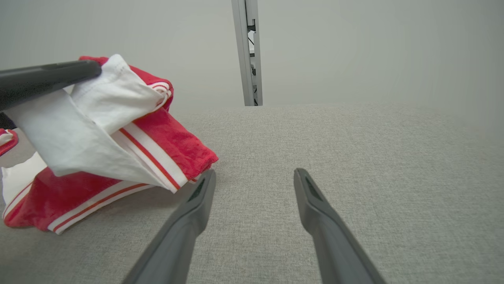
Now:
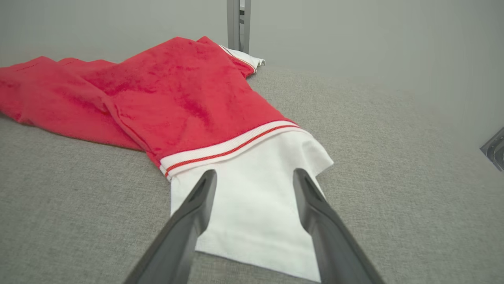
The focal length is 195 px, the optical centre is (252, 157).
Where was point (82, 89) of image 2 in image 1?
hidden
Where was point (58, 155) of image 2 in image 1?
[131, 224]
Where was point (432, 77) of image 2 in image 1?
[444, 86]
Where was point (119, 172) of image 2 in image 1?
hidden
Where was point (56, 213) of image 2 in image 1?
out of view
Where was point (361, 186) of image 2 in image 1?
[429, 215]
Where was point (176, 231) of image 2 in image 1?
on the gripper
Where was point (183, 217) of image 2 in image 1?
on the gripper
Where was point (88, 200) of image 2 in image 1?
hidden
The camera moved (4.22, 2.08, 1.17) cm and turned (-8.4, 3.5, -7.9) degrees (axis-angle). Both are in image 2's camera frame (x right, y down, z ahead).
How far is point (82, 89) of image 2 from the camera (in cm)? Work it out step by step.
In image 1: hidden, so can't triangulate
Estimated depth ≈ 21.3 cm
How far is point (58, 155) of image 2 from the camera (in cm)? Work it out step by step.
In image 1: (131, 224)
Lens distortion: too large to triangulate
Estimated depth ≈ 16.8 cm
